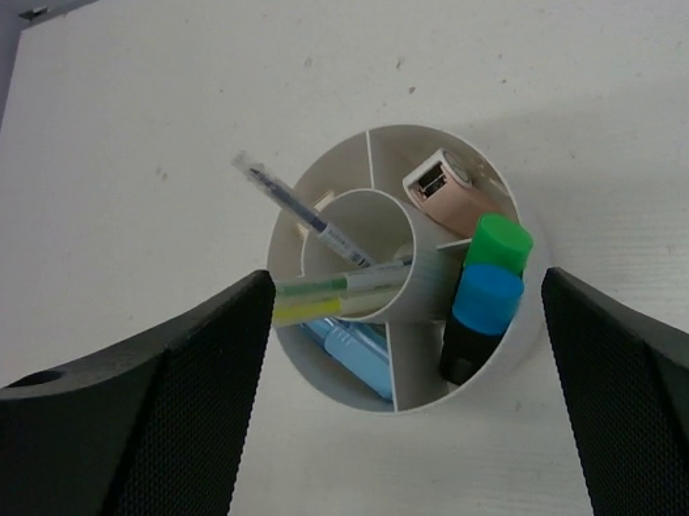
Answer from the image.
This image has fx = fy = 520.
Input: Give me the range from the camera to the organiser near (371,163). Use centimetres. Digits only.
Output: 27.4
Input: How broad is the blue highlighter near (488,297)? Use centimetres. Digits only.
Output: 2.5
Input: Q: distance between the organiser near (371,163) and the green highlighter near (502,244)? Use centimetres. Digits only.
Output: 8.8
